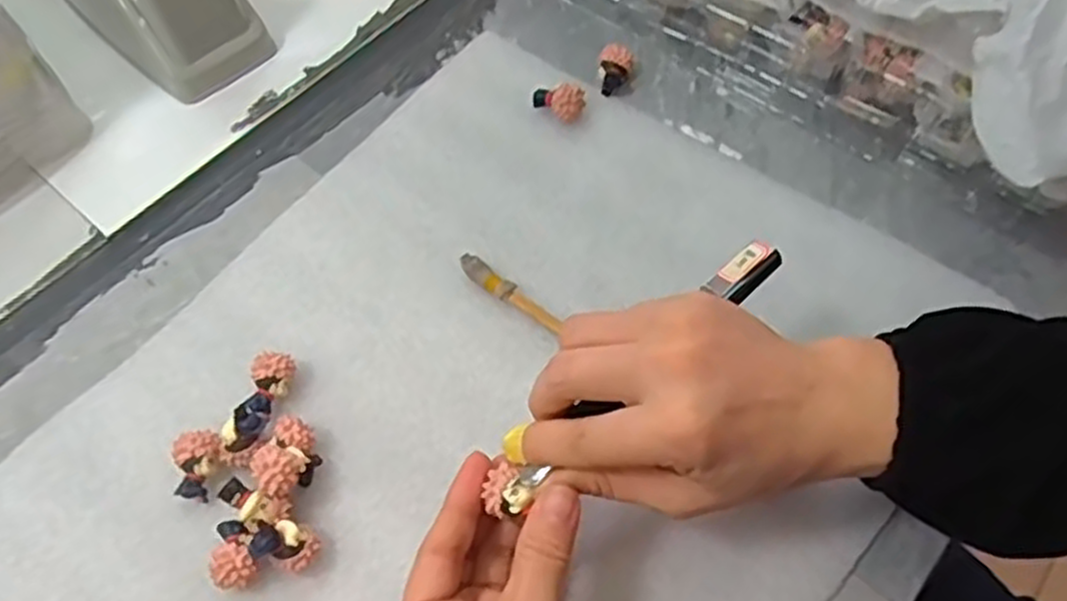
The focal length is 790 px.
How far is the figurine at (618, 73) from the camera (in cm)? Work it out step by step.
Edge pixels: (610, 43), (610, 96)
Physical size ≈ 3.2 cm
Size in the image = 96 - 43 = 53 px
Distance from the camera = focal length * physical size / size in the image = 790 * 3.2 / 53 = 47.7 cm
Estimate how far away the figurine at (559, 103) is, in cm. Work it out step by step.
Edge pixels: (532, 103), (585, 103)
Physical size ≈ 3.1 cm
Size in the image = 585 - 532 = 53 px
Distance from the camera = focal length * physical size / size in the image = 790 * 3.1 / 53 = 46.2 cm
